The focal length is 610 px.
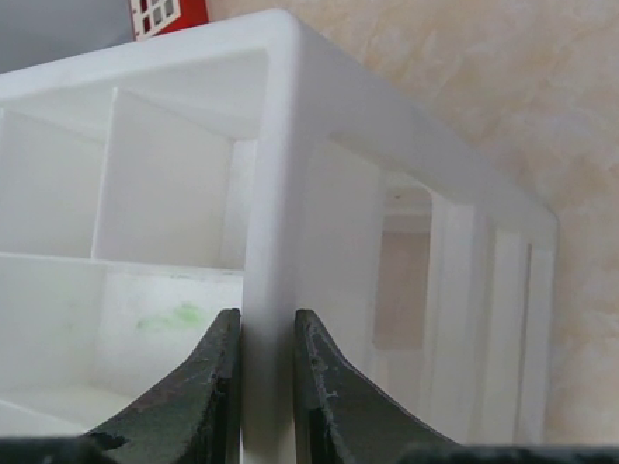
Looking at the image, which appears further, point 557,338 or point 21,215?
point 557,338

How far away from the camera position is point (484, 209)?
22.1cm

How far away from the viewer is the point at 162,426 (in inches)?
3.04

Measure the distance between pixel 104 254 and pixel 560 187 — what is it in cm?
26.6

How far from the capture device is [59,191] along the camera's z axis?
0.24 meters

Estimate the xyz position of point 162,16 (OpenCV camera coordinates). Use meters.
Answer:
(-0.128, -0.188, 0.524)

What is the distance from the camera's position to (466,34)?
0.40 m

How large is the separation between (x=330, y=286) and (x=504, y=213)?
0.12 metres

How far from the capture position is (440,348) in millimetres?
208

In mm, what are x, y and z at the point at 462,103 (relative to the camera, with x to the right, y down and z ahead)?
(99, -83, 396)

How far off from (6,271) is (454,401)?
0.18 metres

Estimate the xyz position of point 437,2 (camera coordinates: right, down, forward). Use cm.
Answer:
(8.7, -15.7, 41.8)

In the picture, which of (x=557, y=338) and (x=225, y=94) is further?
(x=557, y=338)

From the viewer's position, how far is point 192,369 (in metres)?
0.10

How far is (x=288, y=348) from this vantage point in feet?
0.44

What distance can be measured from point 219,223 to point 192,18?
0.34 metres

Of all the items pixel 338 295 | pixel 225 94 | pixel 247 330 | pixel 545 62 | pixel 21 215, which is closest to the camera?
pixel 247 330

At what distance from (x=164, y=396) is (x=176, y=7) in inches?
19.20

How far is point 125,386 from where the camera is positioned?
260 millimetres

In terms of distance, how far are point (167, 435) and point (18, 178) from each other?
0.19 meters

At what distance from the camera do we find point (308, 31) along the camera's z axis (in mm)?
136

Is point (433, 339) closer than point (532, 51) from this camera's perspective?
Yes

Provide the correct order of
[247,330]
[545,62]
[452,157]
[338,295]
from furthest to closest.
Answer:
[545,62] → [452,157] → [338,295] → [247,330]
